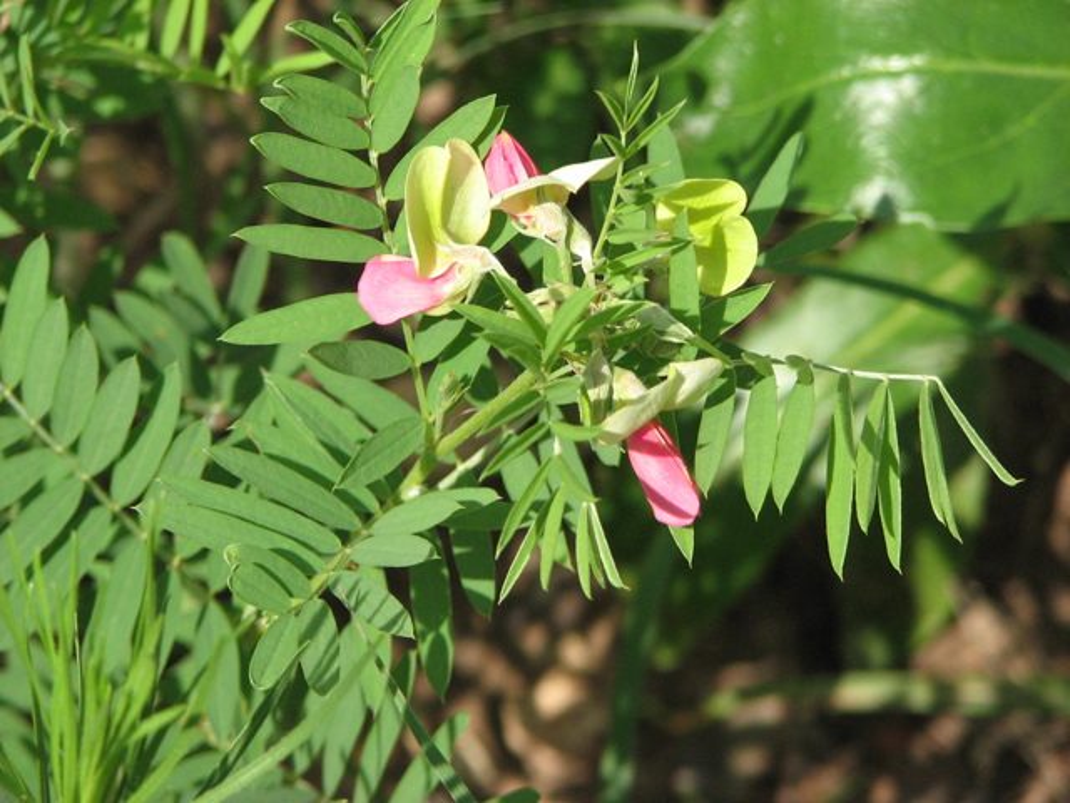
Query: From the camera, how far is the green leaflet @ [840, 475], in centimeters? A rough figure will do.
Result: 17
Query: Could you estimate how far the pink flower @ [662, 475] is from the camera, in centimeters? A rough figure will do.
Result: 16
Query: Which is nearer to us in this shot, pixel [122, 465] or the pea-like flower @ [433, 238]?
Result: pea-like flower @ [433, 238]
